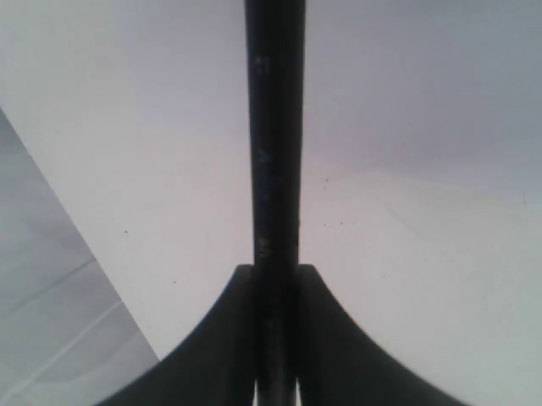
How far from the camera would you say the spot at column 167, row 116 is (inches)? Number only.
8.3

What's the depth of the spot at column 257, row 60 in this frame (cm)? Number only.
7.8

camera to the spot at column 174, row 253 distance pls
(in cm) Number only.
26.3

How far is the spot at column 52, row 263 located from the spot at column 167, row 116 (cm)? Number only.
22.5

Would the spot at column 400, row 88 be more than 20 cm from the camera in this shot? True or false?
false

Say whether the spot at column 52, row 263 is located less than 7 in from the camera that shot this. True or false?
false

